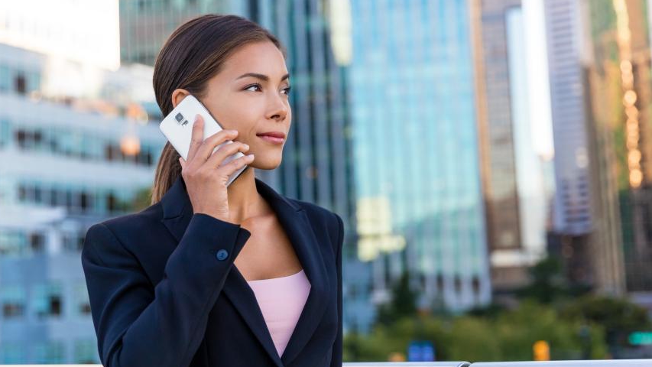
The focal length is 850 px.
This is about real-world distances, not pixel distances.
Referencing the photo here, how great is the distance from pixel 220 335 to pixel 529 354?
6901 cm

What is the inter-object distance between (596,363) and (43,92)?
183 ft

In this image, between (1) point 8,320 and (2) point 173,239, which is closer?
(2) point 173,239

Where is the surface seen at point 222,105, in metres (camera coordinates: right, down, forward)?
(-0.27, -0.21, 2.25)

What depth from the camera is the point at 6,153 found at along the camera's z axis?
52615 millimetres

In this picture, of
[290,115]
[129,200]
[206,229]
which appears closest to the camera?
[206,229]

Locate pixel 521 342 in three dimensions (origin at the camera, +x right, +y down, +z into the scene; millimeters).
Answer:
(15735, 12817, 68552)

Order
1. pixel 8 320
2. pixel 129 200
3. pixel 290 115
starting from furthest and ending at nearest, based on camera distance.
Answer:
pixel 129 200
pixel 8 320
pixel 290 115

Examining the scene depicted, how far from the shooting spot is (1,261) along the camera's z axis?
5080cm

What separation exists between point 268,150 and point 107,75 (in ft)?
191

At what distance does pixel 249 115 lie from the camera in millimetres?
2240

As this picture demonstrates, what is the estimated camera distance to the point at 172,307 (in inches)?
75.0

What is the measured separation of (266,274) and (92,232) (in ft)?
1.57

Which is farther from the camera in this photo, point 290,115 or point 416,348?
point 416,348

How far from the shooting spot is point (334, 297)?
93.3 inches

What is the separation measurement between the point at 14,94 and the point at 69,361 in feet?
55.5

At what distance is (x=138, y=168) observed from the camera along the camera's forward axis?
196ft

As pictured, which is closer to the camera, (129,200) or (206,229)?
(206,229)

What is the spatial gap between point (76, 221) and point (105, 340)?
5565 centimetres

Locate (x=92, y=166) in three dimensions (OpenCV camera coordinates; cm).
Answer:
(-1566, -115, 5709)

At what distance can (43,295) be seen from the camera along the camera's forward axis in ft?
164

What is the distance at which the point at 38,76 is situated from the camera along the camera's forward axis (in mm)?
54106

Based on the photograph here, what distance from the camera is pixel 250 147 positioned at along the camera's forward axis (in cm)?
226
